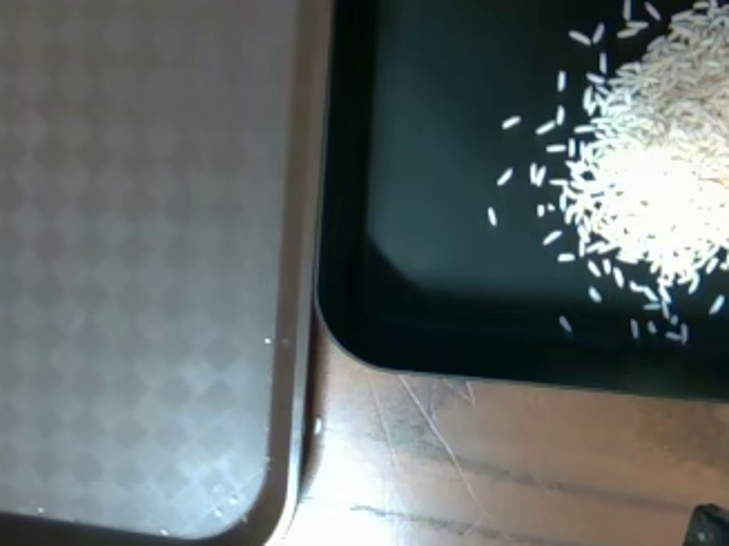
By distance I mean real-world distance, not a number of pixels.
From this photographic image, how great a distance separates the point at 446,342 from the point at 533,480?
60mm

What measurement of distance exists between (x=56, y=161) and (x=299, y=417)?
0.13 meters

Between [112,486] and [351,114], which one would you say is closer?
[351,114]

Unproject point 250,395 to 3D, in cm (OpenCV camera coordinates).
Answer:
(-4.3, 4.6, 26.7)

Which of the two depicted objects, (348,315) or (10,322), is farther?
(10,322)

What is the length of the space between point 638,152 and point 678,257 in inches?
1.46

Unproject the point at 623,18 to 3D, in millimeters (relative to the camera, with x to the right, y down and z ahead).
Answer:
(83, -82, 245)

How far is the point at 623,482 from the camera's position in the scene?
0.850ft

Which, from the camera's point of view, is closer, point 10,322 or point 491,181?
point 491,181

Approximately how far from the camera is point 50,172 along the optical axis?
269mm

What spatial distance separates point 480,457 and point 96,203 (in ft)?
0.56

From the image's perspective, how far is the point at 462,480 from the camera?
26.4 cm

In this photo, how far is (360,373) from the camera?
0.26 meters

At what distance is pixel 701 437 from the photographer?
0.26m

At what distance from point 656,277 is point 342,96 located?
0.12 meters

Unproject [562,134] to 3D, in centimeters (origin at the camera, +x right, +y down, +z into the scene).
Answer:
(6.6, -4.6, 24.9)

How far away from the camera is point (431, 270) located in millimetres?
258

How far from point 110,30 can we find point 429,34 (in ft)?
0.38

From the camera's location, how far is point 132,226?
0.27 m

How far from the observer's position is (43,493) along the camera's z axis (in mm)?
280

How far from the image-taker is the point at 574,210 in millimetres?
251
